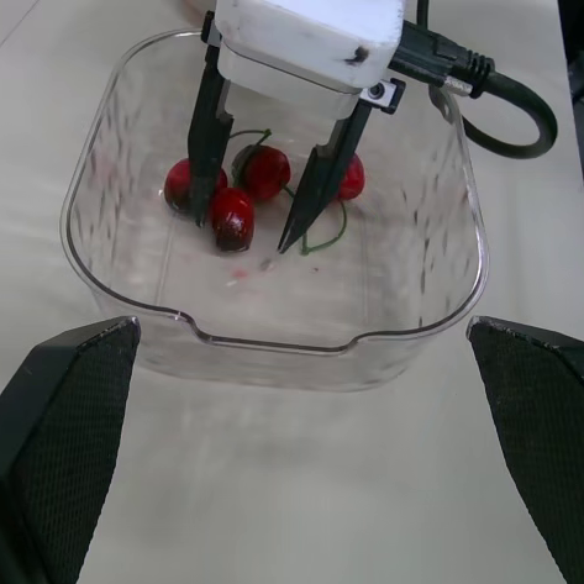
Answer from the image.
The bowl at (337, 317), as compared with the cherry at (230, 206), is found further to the right in the image.
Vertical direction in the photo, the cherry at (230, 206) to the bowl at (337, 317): down.
